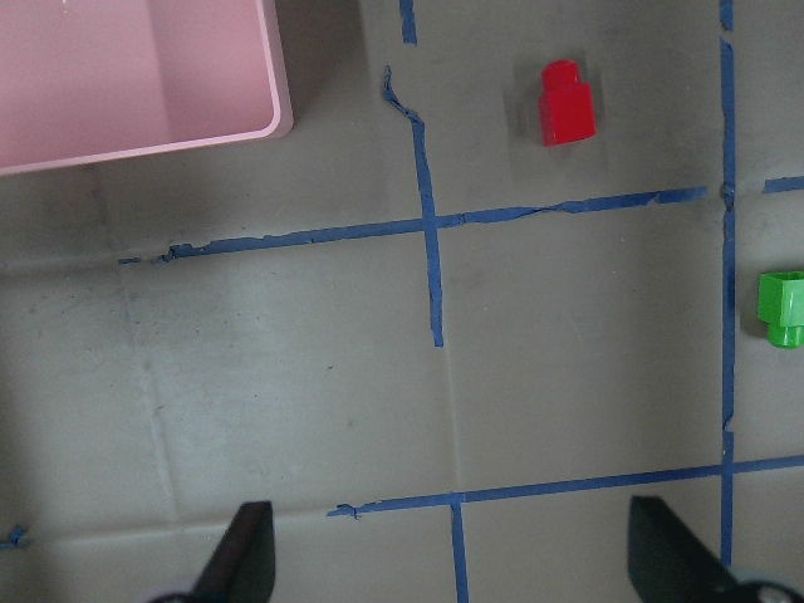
(1) Sideways distance, fingertips to the red block at 565,104? Give it in cm.
Solution: Right 10.3 centimeters
(2) Distance and direction, both horizontal and vertical, from the gripper's aim to the green block at 782,309? Give it in cm.
Solution: Right 27.8 centimeters / up 1.9 centimeters
(3) Guess how far the red block at 565,104 is from the lens. Give it in cm.
Solution: 41.8 centimeters
